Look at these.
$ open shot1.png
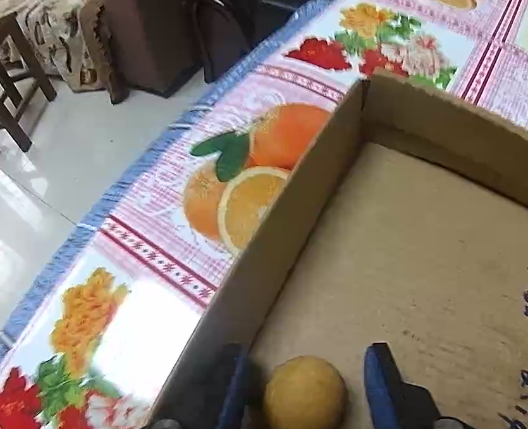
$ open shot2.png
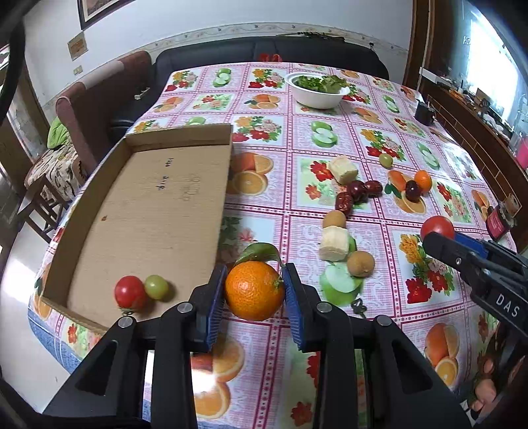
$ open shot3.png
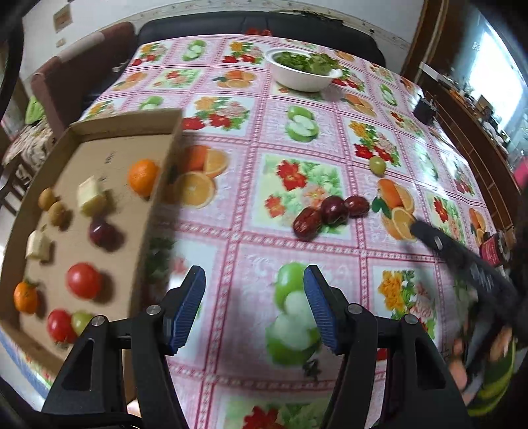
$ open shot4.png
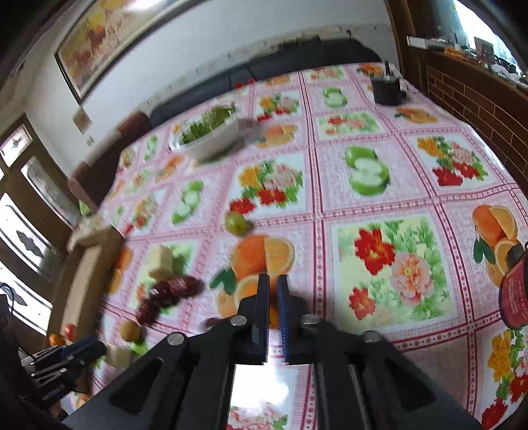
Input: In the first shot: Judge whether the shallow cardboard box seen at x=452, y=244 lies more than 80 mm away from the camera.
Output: yep
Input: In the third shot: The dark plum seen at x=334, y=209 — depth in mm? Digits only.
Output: 175
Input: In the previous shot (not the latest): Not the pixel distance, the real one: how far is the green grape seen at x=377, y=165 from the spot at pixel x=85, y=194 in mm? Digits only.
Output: 330
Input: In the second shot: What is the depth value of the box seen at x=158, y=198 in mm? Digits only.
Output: 245
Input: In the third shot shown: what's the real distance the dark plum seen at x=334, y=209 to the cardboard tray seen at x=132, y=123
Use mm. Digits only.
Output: 264
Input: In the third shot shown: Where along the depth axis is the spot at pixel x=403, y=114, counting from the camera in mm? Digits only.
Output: 345
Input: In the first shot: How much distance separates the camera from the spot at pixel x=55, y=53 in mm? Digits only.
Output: 1370
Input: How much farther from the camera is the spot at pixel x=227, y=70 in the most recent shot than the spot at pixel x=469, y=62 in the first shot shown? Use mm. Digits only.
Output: 940
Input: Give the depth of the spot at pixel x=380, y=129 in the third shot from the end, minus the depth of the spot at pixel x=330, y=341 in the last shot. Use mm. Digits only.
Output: 281
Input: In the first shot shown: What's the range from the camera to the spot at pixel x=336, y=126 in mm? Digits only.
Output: 146
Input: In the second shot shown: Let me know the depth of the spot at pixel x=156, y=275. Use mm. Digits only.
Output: 183
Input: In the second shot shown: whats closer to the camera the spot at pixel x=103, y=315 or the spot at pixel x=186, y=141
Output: spot at pixel x=103, y=315
